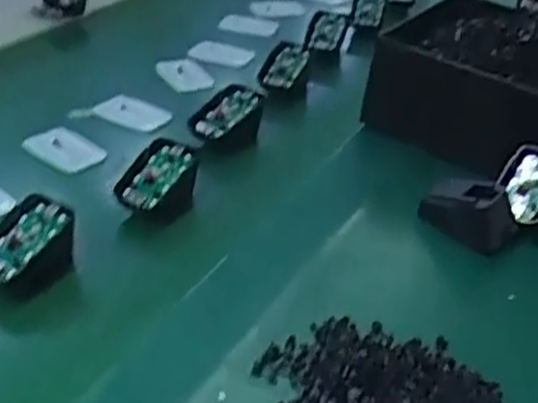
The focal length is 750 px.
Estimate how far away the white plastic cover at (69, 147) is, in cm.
65.2
